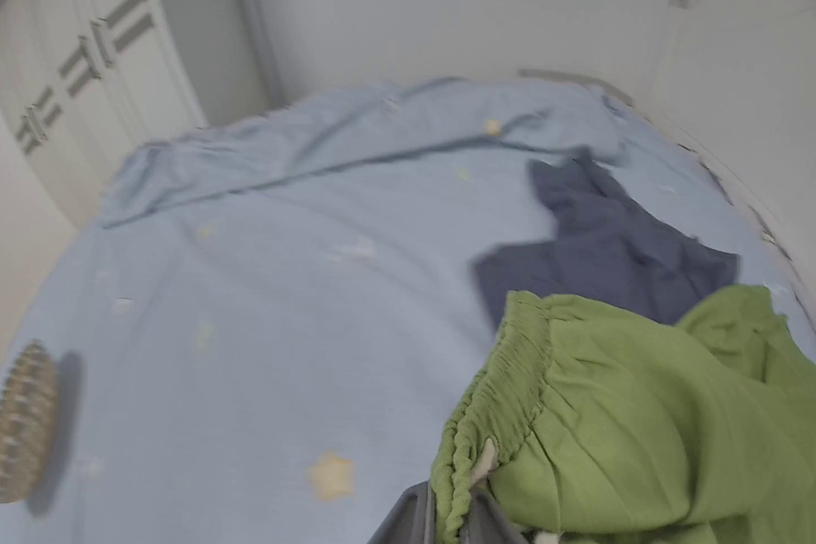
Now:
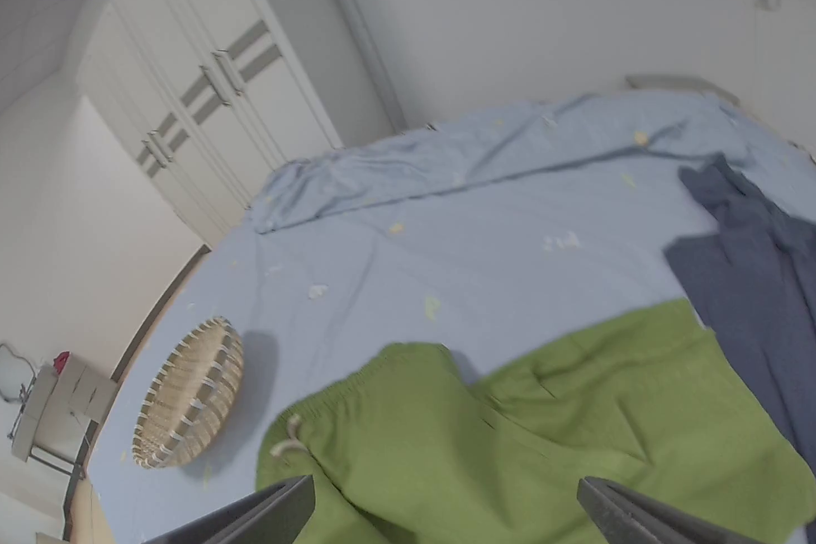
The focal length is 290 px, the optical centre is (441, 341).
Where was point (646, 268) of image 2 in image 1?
[444, 285]
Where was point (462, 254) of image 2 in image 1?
[250, 265]
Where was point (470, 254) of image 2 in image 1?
[257, 265]
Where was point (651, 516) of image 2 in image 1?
on the gripper
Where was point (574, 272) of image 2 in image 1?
[354, 290]
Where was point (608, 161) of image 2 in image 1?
[451, 152]
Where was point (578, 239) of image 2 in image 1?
[374, 247]
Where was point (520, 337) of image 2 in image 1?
[272, 374]
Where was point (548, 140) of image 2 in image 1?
[385, 126]
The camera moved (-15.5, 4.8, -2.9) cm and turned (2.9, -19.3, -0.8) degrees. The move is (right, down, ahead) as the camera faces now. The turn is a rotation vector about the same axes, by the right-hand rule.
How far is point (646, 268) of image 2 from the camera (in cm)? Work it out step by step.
Same point in image 1: (444, 285)
Lens distortion: too large to triangulate
Depth by eye ~ 30.8 cm
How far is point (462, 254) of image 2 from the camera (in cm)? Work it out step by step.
Same point in image 1: (250, 265)
Lens distortion: too large to triangulate
Depth by eye ~ 42.2 cm
